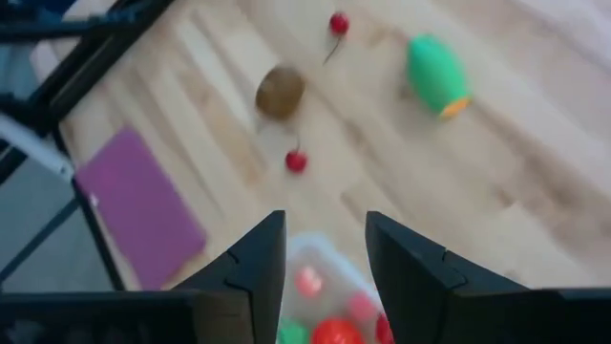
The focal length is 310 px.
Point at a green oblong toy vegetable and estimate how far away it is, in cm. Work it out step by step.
Position in the image: (435, 72)
Endpoints: (410, 41), (461, 109)
Apparent size = sqrt((461 - 410)**2 + (109 - 41)**2) = 85 px
Real size ~ 8.9 cm
Depth = focal length * real size / apparent size = 310 * 8.9 / 85 = 32.5 cm
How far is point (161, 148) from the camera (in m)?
0.46
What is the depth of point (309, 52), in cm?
40.2
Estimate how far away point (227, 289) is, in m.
0.06
